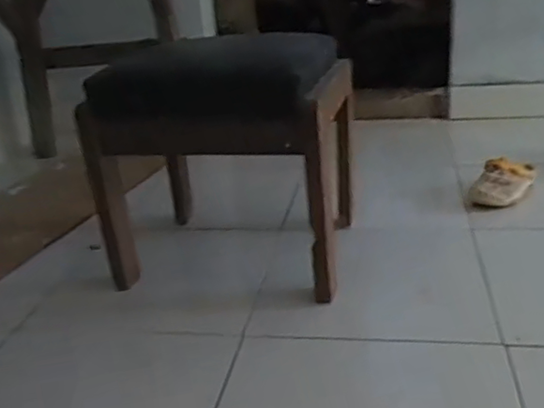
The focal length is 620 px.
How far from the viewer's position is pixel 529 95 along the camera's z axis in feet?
6.61

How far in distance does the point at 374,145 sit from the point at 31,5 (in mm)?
1092

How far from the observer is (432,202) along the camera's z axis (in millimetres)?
1436

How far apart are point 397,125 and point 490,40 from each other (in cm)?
39.1

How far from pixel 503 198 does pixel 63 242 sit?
96.5 cm

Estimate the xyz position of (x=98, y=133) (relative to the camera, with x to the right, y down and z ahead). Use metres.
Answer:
(-0.285, -0.115, 1.020)

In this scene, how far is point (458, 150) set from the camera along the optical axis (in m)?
1.87

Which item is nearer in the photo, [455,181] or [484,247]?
[484,247]

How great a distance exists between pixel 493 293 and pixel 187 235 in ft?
2.28

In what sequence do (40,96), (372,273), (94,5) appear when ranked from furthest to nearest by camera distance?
(40,96) → (94,5) → (372,273)

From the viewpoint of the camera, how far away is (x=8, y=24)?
1776 millimetres

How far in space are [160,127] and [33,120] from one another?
108.7cm

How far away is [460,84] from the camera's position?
201.7cm

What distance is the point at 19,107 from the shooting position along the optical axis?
6.602ft

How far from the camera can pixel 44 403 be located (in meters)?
1.05

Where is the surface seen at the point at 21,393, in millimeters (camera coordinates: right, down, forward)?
(-411, 311, 1021)

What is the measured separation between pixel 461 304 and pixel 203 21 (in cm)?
142.4

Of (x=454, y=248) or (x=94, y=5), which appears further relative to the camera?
(x=94, y=5)

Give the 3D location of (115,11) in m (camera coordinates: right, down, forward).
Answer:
(-0.442, -0.544, 1.759)

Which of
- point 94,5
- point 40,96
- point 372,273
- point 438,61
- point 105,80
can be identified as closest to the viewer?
point 105,80

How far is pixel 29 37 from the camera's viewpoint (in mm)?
1824

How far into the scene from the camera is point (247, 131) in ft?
3.23

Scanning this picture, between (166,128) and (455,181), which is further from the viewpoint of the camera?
(455,181)
